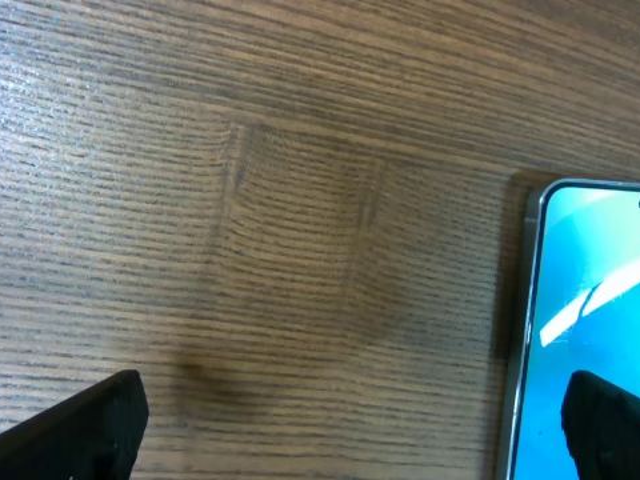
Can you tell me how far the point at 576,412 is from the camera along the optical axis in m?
0.086

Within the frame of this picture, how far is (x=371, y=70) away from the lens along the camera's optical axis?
4.51 inches

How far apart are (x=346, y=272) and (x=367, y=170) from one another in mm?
29

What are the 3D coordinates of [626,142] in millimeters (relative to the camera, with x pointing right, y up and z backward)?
(97, 31, -128)

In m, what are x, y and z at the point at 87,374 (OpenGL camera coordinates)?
(-0.058, -0.034, -0.114)

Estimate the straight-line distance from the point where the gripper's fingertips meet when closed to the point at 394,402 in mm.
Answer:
37

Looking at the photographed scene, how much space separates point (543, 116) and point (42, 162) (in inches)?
5.25

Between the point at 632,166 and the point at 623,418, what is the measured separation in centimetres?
9.3

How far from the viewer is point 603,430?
76mm

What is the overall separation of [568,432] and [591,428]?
11 mm

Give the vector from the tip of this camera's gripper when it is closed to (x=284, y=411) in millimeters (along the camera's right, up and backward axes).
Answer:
(-18, -14, -27)

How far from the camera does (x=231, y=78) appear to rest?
4.34 inches

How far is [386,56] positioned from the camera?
0.376ft

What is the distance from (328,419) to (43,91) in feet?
0.360

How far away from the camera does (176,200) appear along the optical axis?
0.367 feet

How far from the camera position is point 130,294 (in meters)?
0.113

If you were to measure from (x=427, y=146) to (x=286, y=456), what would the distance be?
0.316 ft

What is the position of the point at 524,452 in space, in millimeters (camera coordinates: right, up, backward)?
(63, -66, -128)

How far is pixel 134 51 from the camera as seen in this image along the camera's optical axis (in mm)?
107

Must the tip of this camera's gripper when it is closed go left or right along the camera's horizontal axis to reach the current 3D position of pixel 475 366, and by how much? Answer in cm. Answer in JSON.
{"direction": "right", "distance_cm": 4.0}

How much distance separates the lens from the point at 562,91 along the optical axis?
0.123 m

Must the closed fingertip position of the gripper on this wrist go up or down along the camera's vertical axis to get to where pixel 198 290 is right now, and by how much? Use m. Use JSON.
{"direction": "up", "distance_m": 0.021}
